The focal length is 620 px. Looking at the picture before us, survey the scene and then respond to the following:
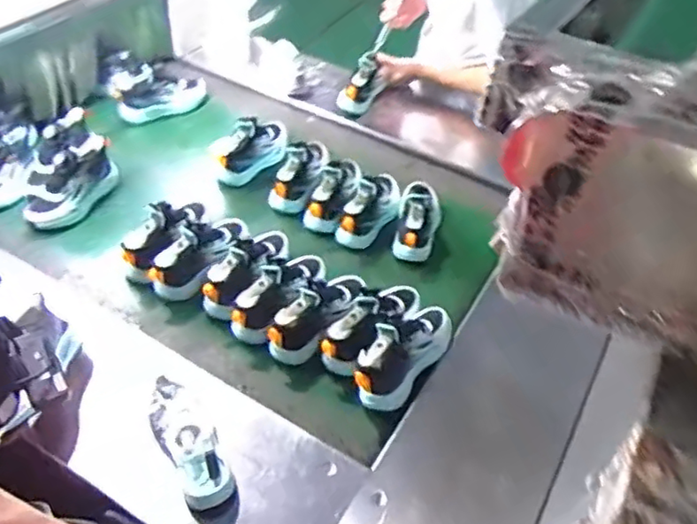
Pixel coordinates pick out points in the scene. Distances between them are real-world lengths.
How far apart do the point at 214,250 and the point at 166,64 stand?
810mm

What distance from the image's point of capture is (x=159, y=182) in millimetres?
1406

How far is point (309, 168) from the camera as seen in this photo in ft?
4.64

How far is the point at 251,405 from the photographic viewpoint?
1.00m

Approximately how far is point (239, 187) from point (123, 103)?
426 mm

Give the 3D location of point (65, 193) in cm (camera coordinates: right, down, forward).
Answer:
(-59.0, -14.3, 129.2)

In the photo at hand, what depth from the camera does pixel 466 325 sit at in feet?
3.84

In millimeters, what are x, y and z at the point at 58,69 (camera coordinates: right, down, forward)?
(-673, -447, 1442)

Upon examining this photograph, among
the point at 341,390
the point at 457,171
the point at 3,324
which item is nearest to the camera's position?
the point at 3,324

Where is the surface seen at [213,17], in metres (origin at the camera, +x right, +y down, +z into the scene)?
(-0.381, -0.690, 1.752)

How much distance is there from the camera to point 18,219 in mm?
1271

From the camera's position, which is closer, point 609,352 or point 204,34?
point 609,352

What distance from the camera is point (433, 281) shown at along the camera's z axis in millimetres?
1275

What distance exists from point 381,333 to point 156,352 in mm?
410

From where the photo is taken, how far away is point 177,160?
146.3 cm

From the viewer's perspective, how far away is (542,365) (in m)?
1.12

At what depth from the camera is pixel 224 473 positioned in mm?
889

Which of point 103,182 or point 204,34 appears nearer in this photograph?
point 103,182

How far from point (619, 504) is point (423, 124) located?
1.49m

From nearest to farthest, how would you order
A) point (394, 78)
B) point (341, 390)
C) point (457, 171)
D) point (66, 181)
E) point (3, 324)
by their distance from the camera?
point (3, 324) < point (341, 390) < point (66, 181) < point (457, 171) < point (394, 78)

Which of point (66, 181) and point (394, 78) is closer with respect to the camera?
point (66, 181)

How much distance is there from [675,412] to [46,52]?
142.0cm

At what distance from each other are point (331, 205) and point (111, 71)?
0.73 meters
